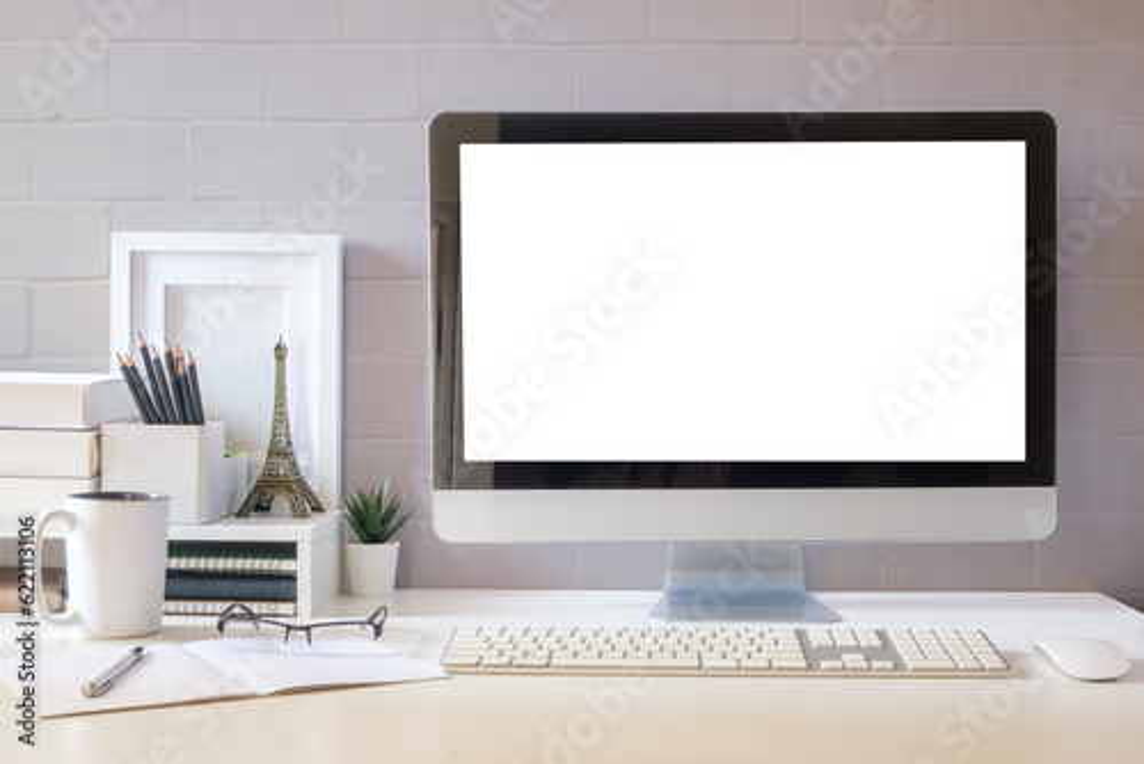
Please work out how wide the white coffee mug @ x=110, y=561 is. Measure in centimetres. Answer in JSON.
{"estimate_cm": 11.0}
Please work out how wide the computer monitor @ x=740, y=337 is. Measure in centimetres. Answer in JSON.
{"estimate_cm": 56.0}
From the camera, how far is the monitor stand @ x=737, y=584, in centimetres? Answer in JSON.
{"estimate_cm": 196.6}
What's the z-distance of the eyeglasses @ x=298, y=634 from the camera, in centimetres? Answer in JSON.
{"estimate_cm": 181.7}
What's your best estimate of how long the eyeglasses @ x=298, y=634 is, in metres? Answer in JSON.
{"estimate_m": 0.140}
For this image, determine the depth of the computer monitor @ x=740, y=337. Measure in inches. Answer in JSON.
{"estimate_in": 75.2}
